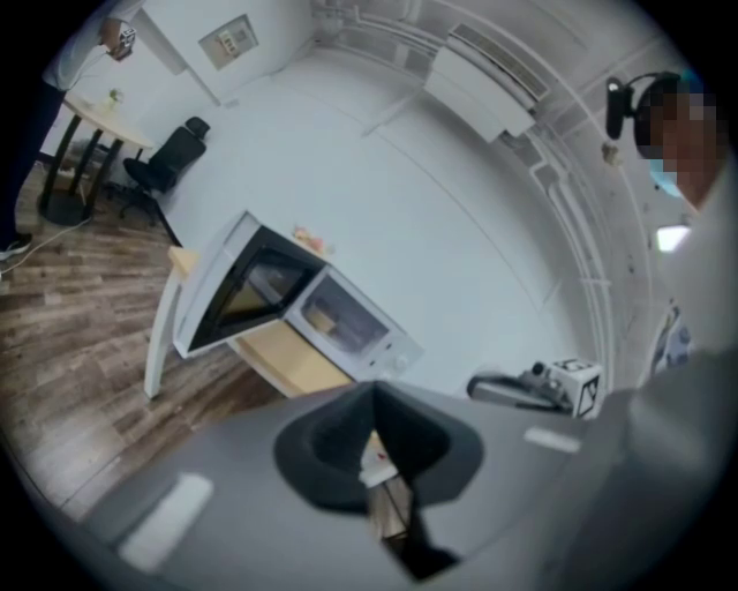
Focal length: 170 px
Give the pixel coordinates of a microwave. Write NOT_FOUND for anything that's not in the picture.
(346, 323)
